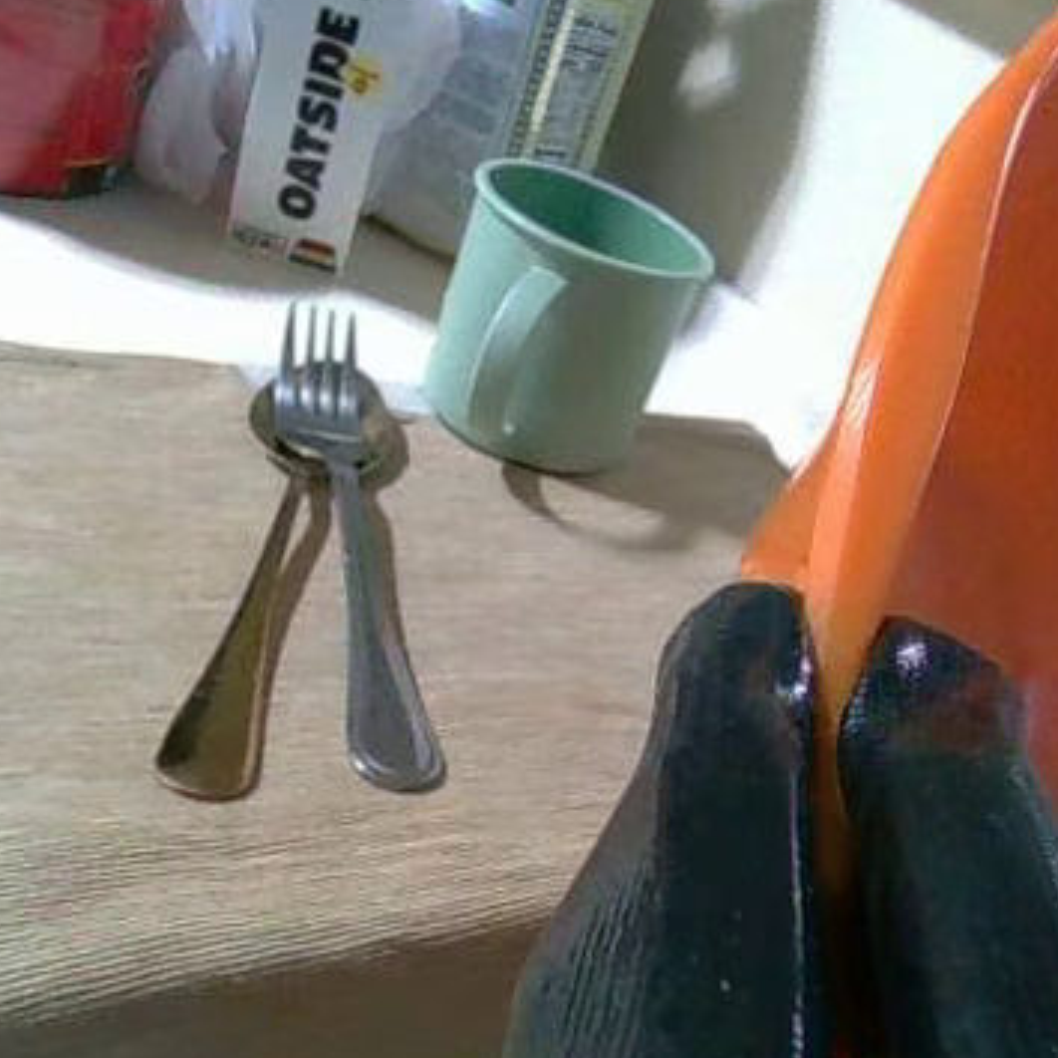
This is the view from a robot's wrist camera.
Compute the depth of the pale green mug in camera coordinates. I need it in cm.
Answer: Approx. 38.0 cm.
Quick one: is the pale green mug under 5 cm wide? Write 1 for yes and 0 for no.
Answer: 0
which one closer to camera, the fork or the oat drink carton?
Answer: The fork.
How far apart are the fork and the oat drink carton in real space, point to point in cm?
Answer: Approx. 20.4 cm.
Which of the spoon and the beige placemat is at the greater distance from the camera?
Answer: The spoon.
